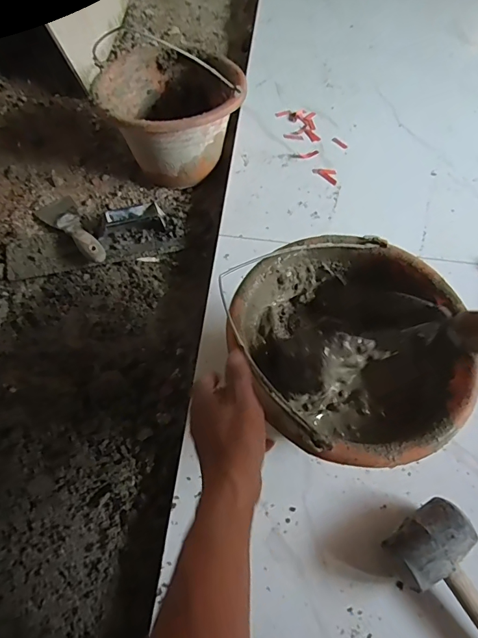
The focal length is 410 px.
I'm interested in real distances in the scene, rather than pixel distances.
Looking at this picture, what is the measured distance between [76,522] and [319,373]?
1.164 ft

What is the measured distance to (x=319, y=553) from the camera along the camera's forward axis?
472mm

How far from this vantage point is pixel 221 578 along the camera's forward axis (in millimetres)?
247

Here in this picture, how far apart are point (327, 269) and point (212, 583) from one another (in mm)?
361

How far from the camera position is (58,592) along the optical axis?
47.4 cm

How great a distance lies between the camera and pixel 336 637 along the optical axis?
434mm

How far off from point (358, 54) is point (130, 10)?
640 millimetres

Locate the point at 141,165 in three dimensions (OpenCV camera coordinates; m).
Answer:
(-0.188, -0.296, 0.797)

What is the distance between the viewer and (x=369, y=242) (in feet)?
1.577

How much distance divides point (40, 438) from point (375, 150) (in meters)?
0.764

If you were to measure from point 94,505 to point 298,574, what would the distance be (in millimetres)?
258

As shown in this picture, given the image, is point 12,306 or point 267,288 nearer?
point 267,288

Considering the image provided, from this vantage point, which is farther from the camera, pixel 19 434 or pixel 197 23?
pixel 197 23

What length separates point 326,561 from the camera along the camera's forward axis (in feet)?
1.540

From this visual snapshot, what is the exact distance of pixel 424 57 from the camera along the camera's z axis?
1018 millimetres

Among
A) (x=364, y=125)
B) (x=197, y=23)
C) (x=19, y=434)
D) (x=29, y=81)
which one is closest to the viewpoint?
(x=19, y=434)

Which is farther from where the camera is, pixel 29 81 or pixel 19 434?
pixel 29 81

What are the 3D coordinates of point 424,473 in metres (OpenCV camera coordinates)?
(0.233, 0.195, 0.520)

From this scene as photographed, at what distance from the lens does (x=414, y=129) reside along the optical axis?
0.860 metres

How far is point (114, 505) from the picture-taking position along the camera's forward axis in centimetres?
51.3

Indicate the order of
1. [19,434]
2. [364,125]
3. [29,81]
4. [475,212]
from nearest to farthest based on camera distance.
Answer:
[19,434]
[475,212]
[364,125]
[29,81]

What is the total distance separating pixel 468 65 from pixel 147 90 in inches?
30.46

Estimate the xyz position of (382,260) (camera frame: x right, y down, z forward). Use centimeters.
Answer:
(16.9, -6.9, 48.8)
